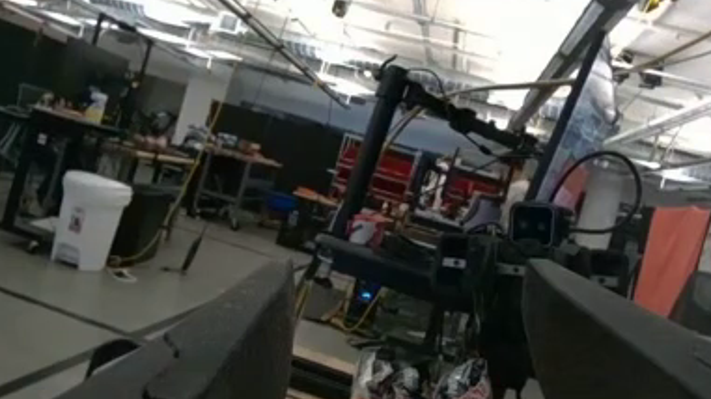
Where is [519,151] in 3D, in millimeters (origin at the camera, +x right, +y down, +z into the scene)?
(375, -110, 1383)

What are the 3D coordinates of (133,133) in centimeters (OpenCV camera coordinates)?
(-199.2, -59.8, 540.0)

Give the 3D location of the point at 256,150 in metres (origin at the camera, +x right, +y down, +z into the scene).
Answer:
(-0.976, -0.492, 5.962)

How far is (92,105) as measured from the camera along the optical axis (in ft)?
17.262

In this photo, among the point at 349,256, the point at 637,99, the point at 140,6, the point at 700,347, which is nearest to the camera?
the point at 700,347

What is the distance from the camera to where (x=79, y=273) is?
3965mm

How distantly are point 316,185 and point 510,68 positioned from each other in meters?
2.172

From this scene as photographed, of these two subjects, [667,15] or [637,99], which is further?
[637,99]

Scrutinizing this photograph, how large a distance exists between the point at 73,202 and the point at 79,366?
5.950 ft

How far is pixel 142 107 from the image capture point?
18.555 ft

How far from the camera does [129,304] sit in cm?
365.0

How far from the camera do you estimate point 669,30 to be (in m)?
4.524

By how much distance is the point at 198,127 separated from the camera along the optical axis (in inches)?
230.05

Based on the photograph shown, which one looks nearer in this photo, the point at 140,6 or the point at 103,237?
the point at 103,237

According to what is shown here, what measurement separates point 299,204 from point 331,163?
531 millimetres

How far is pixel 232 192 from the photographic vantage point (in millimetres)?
6030

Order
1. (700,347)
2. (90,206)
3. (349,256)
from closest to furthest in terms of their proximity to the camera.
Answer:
1. (700,347)
2. (349,256)
3. (90,206)

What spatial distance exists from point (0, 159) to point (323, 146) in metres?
3.065

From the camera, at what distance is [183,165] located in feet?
18.081

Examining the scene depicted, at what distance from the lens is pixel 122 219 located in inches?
176.16

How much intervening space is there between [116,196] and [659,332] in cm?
443.1

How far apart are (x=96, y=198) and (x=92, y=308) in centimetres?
101.7
